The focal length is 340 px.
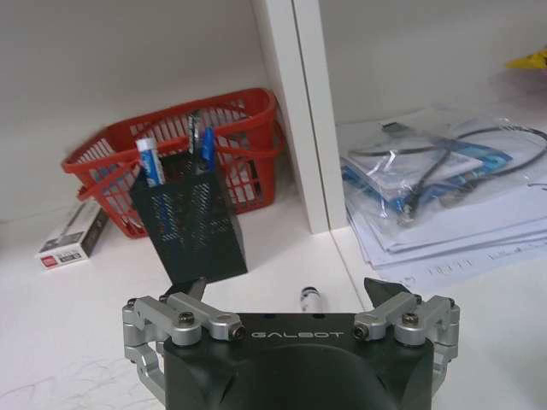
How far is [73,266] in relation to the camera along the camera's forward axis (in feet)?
1.305

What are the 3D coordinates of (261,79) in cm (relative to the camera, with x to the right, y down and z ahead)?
(-1.2, -18.9, 49.2)

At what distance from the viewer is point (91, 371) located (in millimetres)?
260

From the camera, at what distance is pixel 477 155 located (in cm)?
34.9

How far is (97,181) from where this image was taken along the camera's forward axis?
1.188 feet

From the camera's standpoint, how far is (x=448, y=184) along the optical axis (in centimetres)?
32.4

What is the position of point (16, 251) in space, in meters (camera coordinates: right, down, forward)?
(-0.355, 0.061, 0.467)

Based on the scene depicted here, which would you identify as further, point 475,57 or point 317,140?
point 475,57

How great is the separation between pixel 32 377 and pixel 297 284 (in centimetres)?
22.9

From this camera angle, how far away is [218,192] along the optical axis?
0.276 meters

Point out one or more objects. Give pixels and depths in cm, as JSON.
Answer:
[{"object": "cup", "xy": [195, 228], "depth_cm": 28.6}, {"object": "pen", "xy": [308, 299], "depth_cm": 25.7}]

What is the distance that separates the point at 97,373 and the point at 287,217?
233 mm

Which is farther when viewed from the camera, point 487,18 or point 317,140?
point 487,18

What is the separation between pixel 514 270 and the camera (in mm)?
252

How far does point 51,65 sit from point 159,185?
1.119 ft

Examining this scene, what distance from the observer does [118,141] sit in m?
0.485

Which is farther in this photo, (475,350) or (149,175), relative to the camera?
(149,175)

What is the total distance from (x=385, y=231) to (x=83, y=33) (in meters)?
0.456
